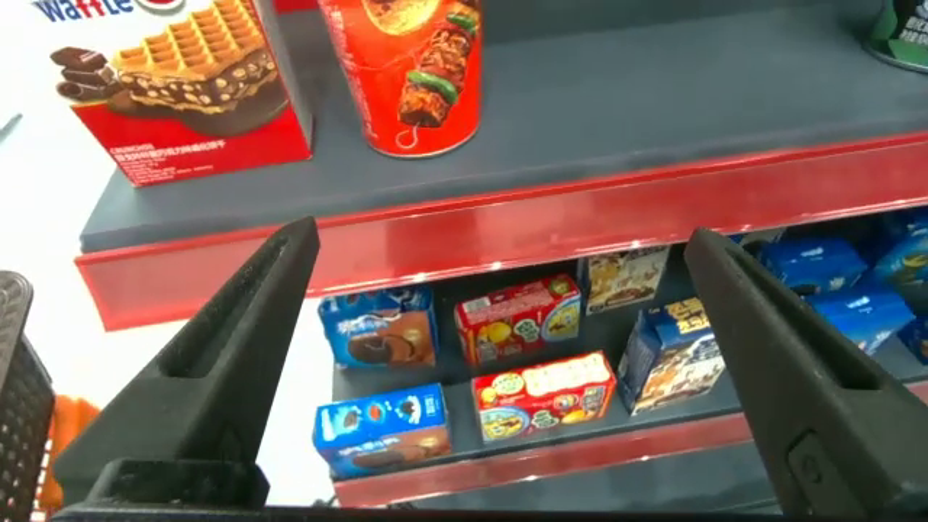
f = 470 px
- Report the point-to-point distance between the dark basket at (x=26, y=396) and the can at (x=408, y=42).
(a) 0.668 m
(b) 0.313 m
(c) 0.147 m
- b
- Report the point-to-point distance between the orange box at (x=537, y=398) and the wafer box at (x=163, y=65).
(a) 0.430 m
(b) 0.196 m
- a
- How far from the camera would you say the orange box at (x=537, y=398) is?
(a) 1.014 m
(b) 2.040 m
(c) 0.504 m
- c
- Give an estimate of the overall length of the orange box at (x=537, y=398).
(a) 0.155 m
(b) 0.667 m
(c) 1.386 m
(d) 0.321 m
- a
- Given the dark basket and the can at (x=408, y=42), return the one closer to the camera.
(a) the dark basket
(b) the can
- b
